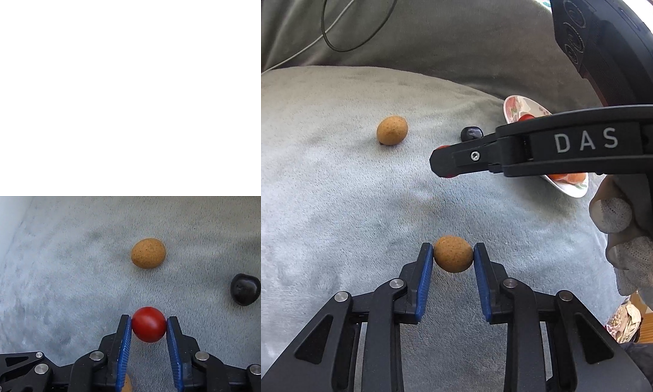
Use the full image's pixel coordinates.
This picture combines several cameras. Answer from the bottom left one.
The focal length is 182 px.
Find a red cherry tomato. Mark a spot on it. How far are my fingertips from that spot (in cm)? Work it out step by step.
Where the fingertips would meet: pixel (148, 324), depth: about 12.9 cm
Red cherry tomato: pixel (148, 324), depth: about 11.6 cm
Forward = object depth - fingertip depth = 11.6 - 12.9 = -1.3 cm
Right of the fingertips: about 0.0 cm
Down from the fingertips: about -0.4 cm
Total distance = sqrt(forward^2 + right^2 + down^2) = sqrt((-1.3)^2 + 0.0^2 + (-0.4)^2) = 1.4 cm
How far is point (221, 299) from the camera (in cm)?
13.8
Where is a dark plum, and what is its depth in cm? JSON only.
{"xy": [245, 289], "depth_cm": 11.8}
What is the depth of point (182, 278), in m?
0.153
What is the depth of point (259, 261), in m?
0.130
